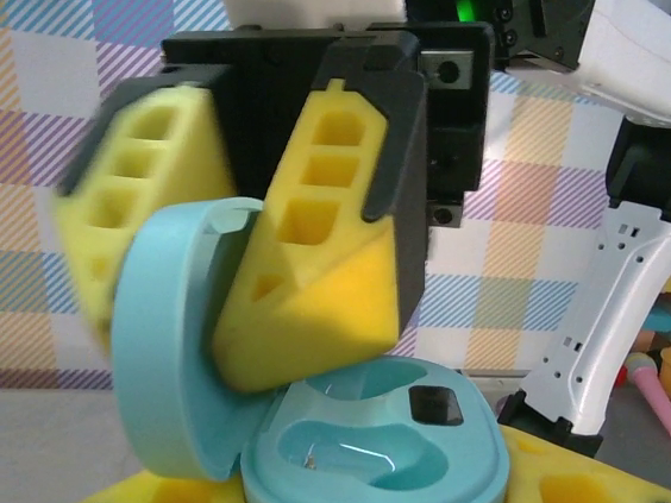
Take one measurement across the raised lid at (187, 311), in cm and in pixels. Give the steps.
Actual span ~ 3.9 cm
Endpoints: (180, 205), (200, 478)
Apparent span = sqrt((200 - 180)**2 + (478 - 205)**2) = 274 px
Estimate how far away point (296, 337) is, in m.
0.08
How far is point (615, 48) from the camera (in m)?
0.25
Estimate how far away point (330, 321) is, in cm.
8.2
